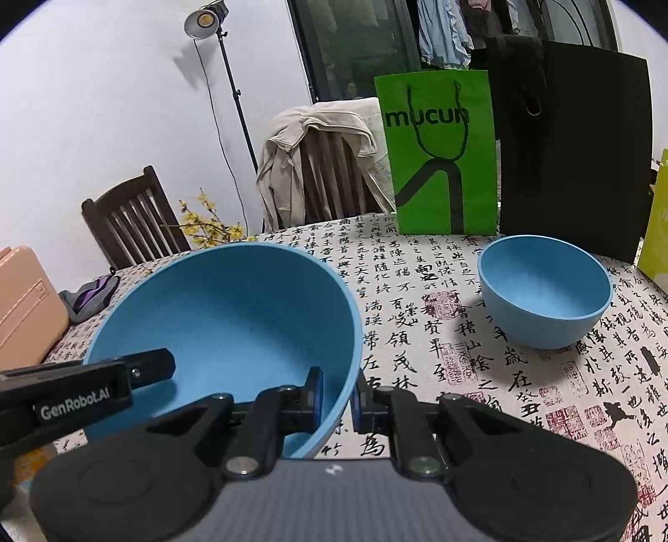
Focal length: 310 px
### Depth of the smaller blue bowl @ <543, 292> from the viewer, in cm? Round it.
The smaller blue bowl @ <543, 292> has a depth from the camera of 32 cm.

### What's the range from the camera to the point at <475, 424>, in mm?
The distance from the camera to the point at <475, 424> is 68 mm.

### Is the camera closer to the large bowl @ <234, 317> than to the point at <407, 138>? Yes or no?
Yes

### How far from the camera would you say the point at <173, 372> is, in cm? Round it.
The point at <173, 372> lies at roughly 16 cm from the camera.

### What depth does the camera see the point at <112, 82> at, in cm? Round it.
From the viewpoint of this photo, the point at <112, 82> is 76 cm away.

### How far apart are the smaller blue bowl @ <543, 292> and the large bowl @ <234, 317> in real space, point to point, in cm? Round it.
distance from the smaller blue bowl @ <543, 292> to the large bowl @ <234, 317> is roughly 34 cm

